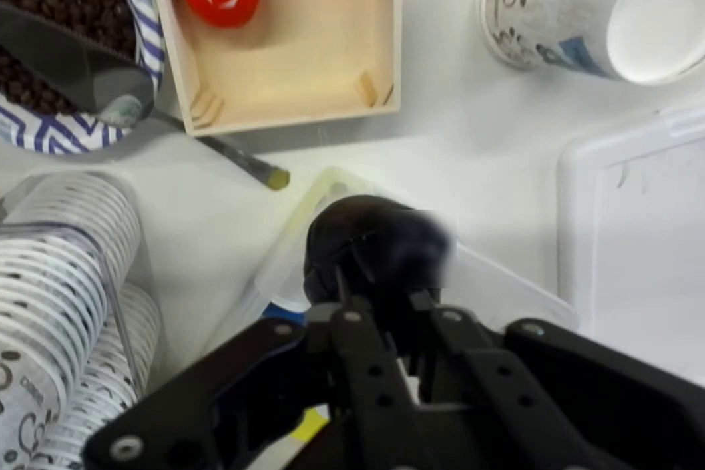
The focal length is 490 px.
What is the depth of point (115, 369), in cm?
35.7
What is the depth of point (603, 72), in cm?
23.8
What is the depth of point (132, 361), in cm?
36.2
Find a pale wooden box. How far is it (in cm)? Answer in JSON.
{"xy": [297, 68], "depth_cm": 33.7}
